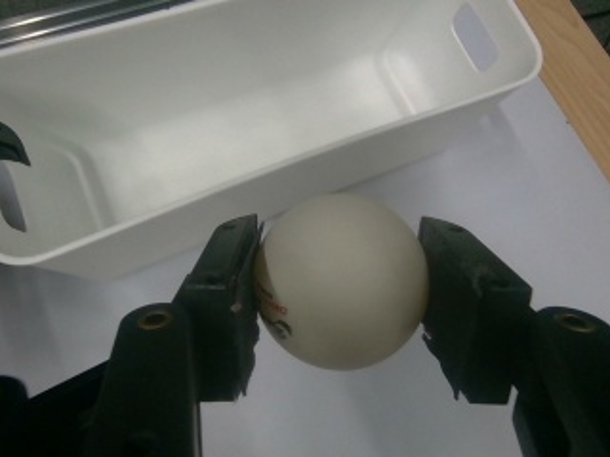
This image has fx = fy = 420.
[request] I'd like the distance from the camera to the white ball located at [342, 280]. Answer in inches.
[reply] 3 in
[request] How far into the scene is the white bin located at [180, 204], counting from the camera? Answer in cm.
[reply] 17 cm
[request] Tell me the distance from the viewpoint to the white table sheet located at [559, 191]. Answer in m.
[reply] 0.31 m
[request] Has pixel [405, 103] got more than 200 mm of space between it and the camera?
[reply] yes
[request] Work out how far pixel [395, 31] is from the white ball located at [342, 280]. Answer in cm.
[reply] 26 cm
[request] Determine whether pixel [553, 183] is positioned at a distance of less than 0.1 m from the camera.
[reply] no
